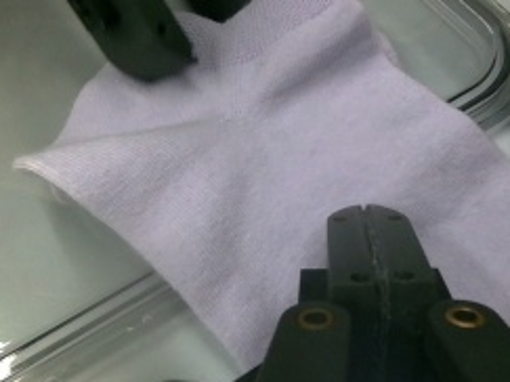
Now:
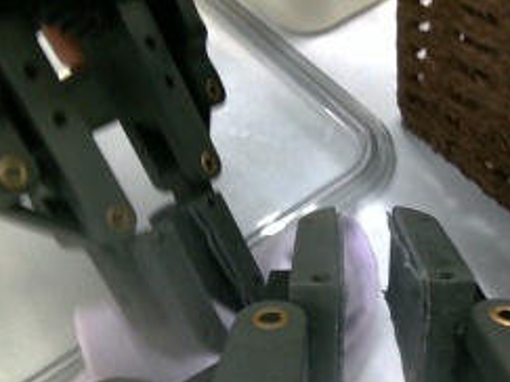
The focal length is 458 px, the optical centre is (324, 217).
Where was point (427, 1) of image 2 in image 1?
out of view
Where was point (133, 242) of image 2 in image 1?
moved
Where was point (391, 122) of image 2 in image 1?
out of view
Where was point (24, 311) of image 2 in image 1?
[3, 253]
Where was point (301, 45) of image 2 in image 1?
out of view
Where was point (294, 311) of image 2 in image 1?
on the gripper
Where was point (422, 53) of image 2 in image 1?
out of view
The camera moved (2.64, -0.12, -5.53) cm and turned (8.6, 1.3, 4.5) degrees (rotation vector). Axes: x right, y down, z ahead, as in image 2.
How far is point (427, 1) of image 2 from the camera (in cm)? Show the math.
Match in image 1: out of view, so can't triangulate
Depth ≈ 15.7 cm
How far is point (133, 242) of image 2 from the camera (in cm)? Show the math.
Match in image 1: it moved, so can't triangulate
Depth ≈ 10.2 cm
